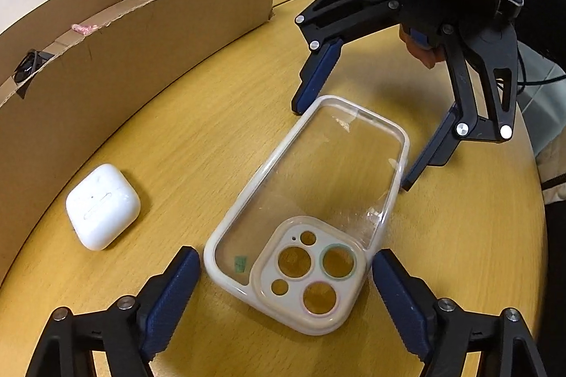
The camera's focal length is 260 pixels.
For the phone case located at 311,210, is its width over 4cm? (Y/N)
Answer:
Y
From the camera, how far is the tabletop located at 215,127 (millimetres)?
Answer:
171mm.
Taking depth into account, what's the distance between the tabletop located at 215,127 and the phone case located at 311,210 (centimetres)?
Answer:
Best guess: 8.8cm.
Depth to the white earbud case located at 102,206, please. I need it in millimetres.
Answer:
About 112mm.
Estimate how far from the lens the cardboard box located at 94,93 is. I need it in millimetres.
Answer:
It's 115mm away.
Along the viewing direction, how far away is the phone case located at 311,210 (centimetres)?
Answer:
Estimated at 14.4cm.
